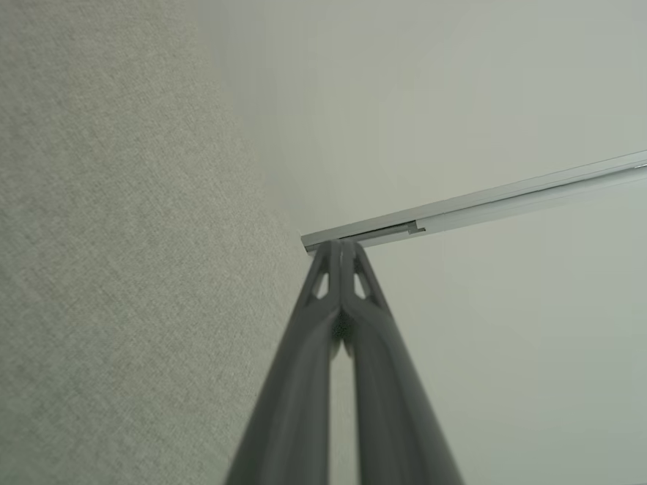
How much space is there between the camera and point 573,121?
1.888 ft

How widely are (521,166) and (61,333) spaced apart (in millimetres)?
694

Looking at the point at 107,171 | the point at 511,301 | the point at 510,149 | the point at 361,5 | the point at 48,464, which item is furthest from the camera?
the point at 511,301

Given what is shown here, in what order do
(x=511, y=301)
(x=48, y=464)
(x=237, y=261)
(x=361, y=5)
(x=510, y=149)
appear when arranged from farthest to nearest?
(x=511, y=301) > (x=510, y=149) > (x=361, y=5) > (x=237, y=261) > (x=48, y=464)

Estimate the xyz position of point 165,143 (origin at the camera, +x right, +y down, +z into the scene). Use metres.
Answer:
(-0.107, -0.068, 0.247)

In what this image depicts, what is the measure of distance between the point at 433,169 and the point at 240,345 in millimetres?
523

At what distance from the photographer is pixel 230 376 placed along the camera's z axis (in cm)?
25.0

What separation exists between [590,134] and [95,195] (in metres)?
0.724

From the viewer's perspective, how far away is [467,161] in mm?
644

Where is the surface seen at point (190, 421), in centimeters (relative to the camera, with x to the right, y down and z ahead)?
(-7.5, 10.1, 21.0)

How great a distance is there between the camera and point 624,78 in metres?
0.529

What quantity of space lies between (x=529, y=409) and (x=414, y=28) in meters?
0.877

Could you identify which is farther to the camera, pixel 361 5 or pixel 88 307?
pixel 361 5

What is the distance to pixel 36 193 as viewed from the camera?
0.528 ft

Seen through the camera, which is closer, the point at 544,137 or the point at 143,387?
the point at 143,387

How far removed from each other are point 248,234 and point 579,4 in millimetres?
608

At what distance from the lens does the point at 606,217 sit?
0.633 m

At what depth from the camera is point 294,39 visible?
59.6 centimetres

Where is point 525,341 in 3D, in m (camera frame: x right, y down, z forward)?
(0.454, 0.223, 0.780)

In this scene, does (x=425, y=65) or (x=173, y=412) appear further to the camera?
(x=425, y=65)

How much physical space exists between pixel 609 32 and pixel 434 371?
78.5 centimetres

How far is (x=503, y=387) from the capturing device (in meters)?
0.841

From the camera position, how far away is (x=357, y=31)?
57.3cm
